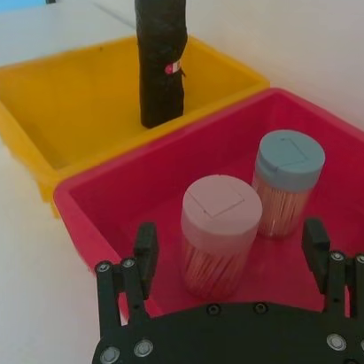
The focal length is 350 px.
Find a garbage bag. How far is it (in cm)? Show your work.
Location: (161, 45)
Edges: (138, 47), (185, 45)
Size in pixels = √((185 − 138)² + (47 − 45)²) = 47 px
Real size ≈ 4.4 cm
Depth = focal length × real size ÷ size in pixels = 350 × 4.4 ÷ 47 = 32.8 cm
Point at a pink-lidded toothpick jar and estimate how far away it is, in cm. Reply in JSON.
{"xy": [221, 209], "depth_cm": 20.7}
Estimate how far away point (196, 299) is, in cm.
24.7
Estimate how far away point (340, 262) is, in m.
0.144
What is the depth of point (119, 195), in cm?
26.2
